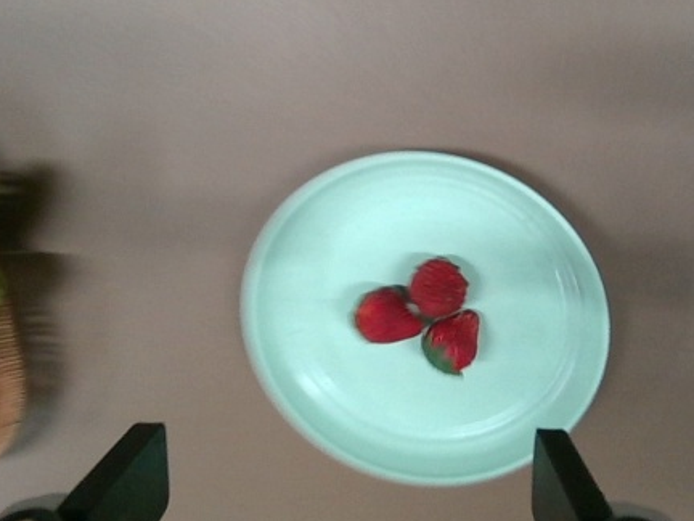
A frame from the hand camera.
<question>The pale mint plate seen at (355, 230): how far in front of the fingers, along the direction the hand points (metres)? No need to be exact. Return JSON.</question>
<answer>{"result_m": 0.19}</answer>
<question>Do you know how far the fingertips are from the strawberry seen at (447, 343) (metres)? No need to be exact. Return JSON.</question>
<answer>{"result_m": 0.18}</answer>
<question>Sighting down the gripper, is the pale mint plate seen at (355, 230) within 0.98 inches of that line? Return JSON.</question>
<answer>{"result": false}</answer>
